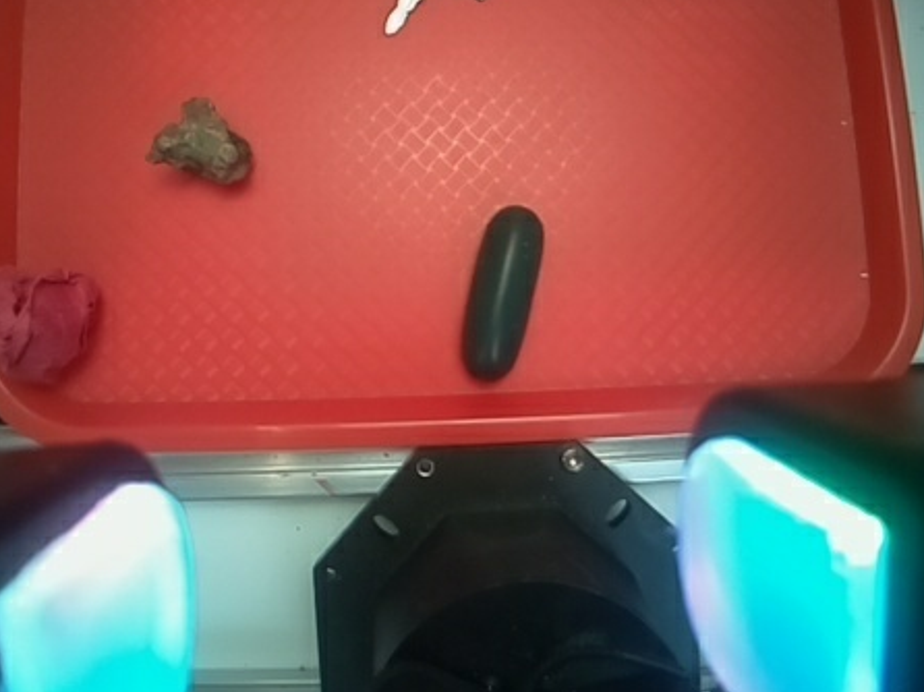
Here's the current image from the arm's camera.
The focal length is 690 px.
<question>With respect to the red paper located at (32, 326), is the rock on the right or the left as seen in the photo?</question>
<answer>right</answer>
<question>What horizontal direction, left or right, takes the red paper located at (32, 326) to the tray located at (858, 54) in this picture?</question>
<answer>right</answer>
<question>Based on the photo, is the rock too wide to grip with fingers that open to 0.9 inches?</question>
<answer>yes</answer>
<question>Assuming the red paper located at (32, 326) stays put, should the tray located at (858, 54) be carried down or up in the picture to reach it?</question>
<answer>down</answer>
